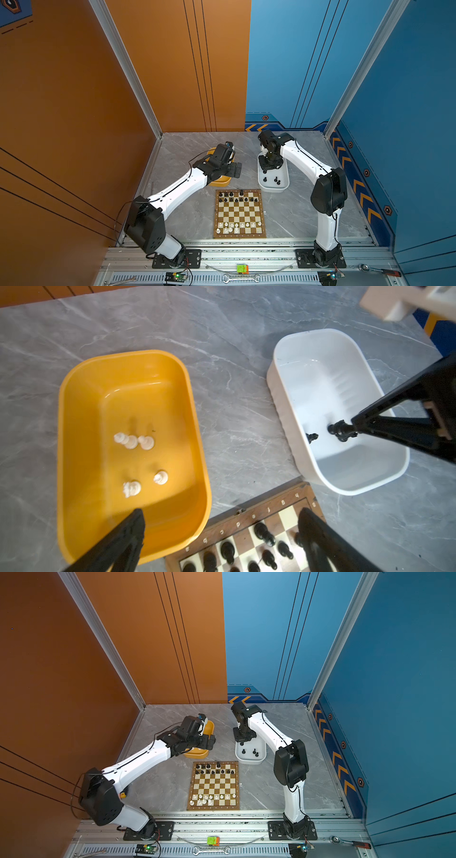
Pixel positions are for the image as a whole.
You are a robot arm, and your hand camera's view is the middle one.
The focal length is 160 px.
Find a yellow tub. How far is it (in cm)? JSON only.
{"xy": [73, 434], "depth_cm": 20.7}
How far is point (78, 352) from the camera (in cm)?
29.0
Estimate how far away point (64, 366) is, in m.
0.28
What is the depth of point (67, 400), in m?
0.21
